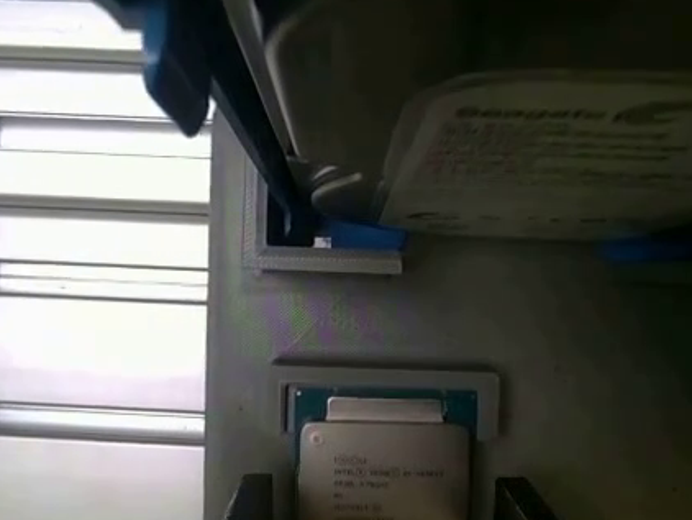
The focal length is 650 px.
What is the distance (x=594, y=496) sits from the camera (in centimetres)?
16.8

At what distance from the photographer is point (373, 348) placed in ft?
0.553

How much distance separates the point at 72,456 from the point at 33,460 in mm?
11

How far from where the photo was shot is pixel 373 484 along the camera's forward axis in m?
0.155

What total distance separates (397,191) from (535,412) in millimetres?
95

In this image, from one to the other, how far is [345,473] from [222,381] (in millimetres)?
41

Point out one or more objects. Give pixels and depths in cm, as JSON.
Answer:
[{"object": "cpu", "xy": [384, 494], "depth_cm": 15.5}, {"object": "grey holder", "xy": [482, 381], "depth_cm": 15.9}]

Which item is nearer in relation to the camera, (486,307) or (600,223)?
(600,223)

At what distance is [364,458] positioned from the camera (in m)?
0.155

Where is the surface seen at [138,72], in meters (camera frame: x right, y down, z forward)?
(-0.056, -0.050, 0.177)

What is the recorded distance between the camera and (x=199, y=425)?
17.5 cm

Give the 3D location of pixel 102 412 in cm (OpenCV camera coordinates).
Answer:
(-6.8, 4.3, 17.6)

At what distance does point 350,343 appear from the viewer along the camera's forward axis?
0.553 feet

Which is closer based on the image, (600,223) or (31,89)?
(600,223)

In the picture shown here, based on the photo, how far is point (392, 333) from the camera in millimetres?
169

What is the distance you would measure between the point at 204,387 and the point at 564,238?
0.102 metres

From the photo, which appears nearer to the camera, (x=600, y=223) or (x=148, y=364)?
(x=600, y=223)

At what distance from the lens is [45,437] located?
17.6 cm
